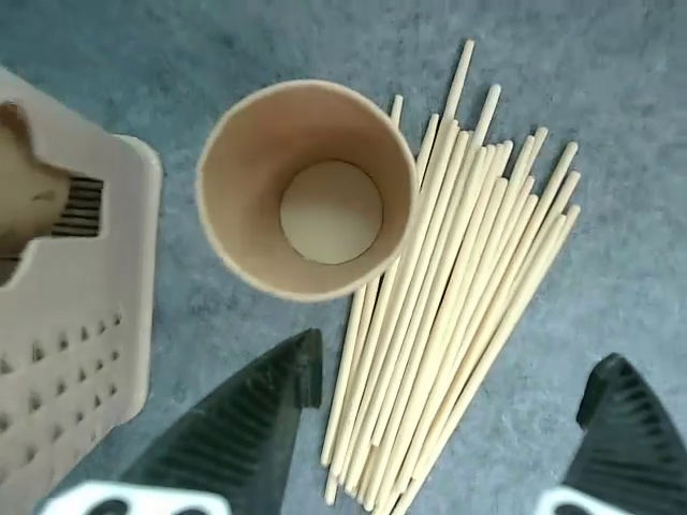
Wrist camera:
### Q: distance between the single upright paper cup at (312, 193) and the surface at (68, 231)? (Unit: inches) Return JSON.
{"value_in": 4.4}

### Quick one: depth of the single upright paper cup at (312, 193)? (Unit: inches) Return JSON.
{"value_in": 9.9}

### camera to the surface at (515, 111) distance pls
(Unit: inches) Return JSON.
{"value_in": 10.2}

